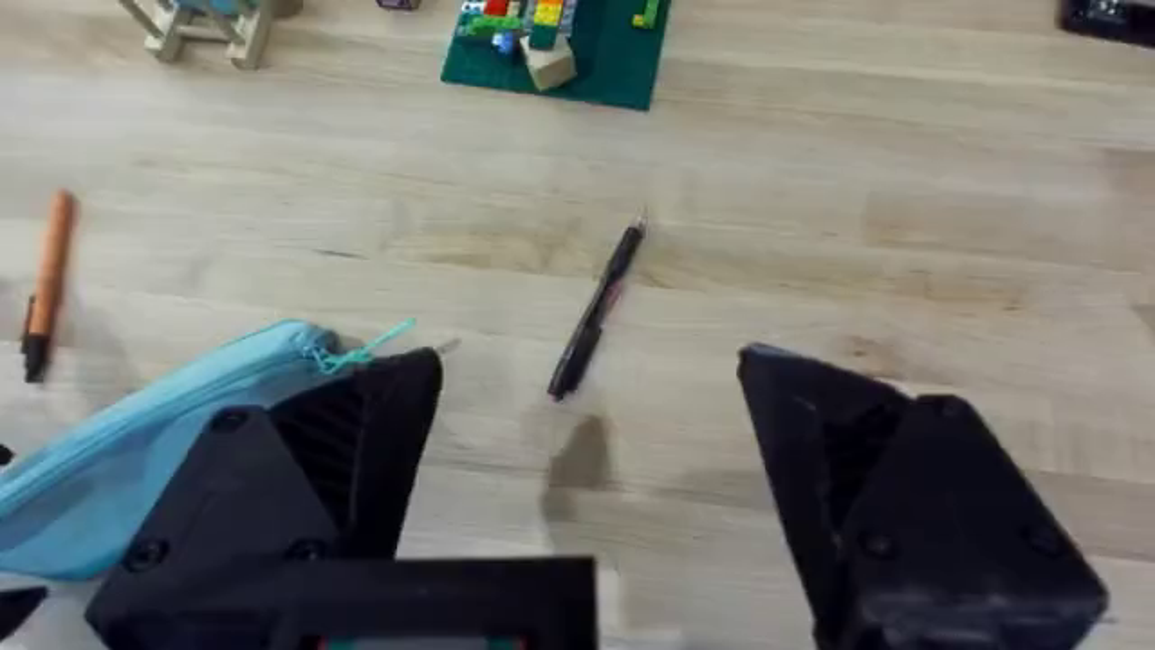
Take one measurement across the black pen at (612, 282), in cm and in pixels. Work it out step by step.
Real size ≈ 14.3 cm
Opposite edges: (555, 400), (645, 217)
Apparent size = √((645 − 555)² + (400 − 217)²) = 204 px
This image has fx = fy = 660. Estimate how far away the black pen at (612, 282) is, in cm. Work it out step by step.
Depth = focal length × real size ÷ apparent size = 660 × 14.3 ÷ 204 = 46.3 cm
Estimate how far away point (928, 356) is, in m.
0.426
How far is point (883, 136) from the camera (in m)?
0.470
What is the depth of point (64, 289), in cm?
47.5
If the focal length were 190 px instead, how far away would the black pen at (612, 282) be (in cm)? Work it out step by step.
Depth = focal length × real size ÷ apparent size = 190 × 14.3 ÷ 204 = 13.3 cm
